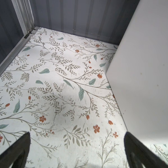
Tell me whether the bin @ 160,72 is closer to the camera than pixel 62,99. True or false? True
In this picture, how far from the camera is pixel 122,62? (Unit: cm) 22.4cm.
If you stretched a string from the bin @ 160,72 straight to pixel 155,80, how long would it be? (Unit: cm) Estimated: 1.4cm.
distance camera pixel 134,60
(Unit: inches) Approximately 7.5in.
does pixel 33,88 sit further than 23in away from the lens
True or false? False
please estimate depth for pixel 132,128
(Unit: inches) 8.4in from the camera.
